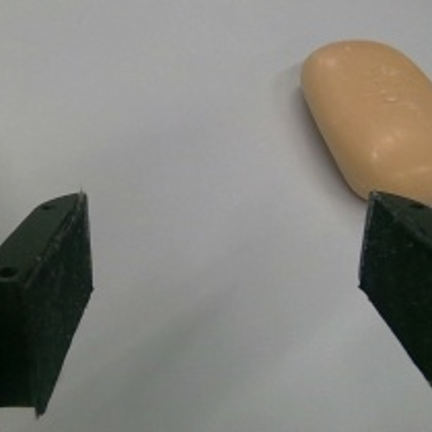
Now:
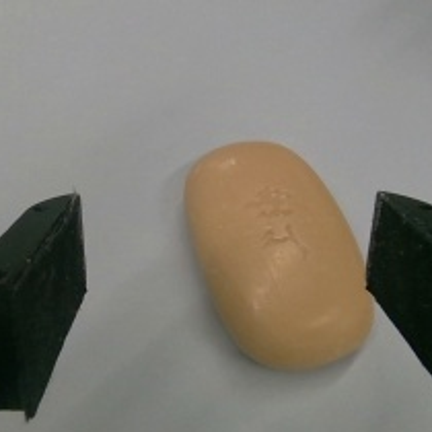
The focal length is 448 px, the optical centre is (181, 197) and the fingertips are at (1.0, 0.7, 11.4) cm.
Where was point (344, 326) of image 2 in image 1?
out of view
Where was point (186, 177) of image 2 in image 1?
[300, 65]
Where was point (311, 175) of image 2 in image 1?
[413, 65]
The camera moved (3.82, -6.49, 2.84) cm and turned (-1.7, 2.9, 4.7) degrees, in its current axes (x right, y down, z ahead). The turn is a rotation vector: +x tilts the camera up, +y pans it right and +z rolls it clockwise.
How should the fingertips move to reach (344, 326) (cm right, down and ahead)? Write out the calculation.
In image 1: out of view, so can't triangulate
Estimated depth ≈ 14.5 cm
Right of the camera = (x − centre x) × depth / focal length = (344 − 181) × 14.5 / 448 = 5.3 cm
Down from the camera = (y − centre y) × depth / focal length = (326 − 197) × 14.5 / 448 = 4.2 cm
From the fingertips = (right, down, depth) − fingertips = (5.3, 4.2, 14.5) − (1.0, 0.7, 11.4) = (4.3, 3.5, 3.1) cm
Between the fingers? no
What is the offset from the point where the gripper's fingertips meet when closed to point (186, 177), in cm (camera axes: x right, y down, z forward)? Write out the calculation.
In image 1: (300, 65)
Lens distortion: small
Without the rotation = (300, 65) rotated by (1.7, -2.9, -4.7) degrees = (265, 44)
Shift in y = 44 − 177 = -133 px
Pixels from centre = 44 − 197 = -153 px
Depth = (focal length × move down − pixels from centre × move ahead) / shift = (448 × (-6.49) − (-153) × 2.84) / (-133) = (-2907.52 − (-434.52)) / (-133) = -2473 / (-133) = 18.6 cm
Right of the camera = (x − centre x) × depth / focal length = (186 − 181) × 18.6 / 448 = 0.2 cm
Down from the camera = (y − centre y) × depth / focal length = (177 − 197) × 18.6 / 448 = -0.8 cm
From the fingertips = (right, down, depth) − fingertips = (0.2, -0.8, 18.6) − (1.0, 0.7, 11.4) = (-0.8, -1.5, 7.2) cm
Between the fingers? no
